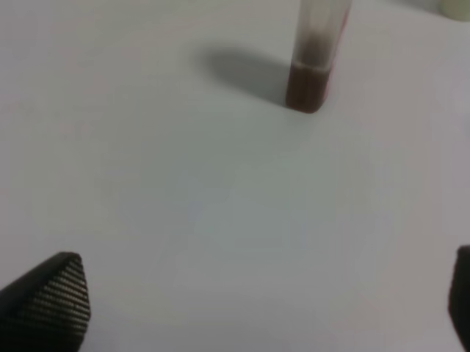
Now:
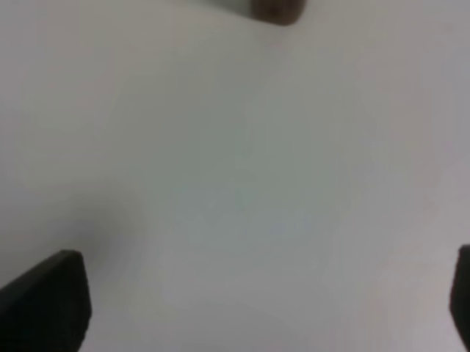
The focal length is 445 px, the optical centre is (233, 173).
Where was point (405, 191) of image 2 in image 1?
[382, 203]
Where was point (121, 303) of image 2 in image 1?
[175, 253]
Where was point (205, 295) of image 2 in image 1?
[235, 254]
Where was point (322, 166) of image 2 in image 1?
[323, 184]
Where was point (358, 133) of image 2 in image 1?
[349, 168]
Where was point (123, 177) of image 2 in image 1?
[184, 180]
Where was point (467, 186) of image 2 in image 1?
[429, 204]
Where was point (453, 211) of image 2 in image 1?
[419, 218]
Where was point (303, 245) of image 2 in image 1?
[308, 230]
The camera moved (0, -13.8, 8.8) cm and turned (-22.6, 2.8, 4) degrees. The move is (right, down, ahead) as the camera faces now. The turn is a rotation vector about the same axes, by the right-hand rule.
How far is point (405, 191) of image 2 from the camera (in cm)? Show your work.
Match in image 1: (382, 203)
Lens distortion: small
With the camera's turn undone = (382, 203) rotated by (22.6, -2.8, -4) degrees = (361, 13)
Disparity in y = 13 - 191 = -178 px
Pixels from centre = 13 - 173 = -160 px
Depth = (focal length * move down - pixels from centre * move ahead) / disparity = (445 * (-13.8) - (-160) * 8.8) / (-178) = (-6141 - (-1408)) / (-178) = -4733 / (-178) = 26.6 cm
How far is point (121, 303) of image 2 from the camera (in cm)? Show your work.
Match in image 1: (175, 253)
Lens distortion: small
With the camera's turn undone = (175, 253) rotated by (22.6, -2.8, -4) degrees = (152, 80)
Disparity in y = 80 - 303 = -223 px
Pixels from centre = 80 - 173 = -93 px
Depth = (focal length * move down - pixels from centre * move ahead) / disparity = (445 * (-13.8) - (-93) * 8.8) / (-223) = (-6141 - (-818.4)) / (-223) = -5322.6 / (-223) = 23.9 cm
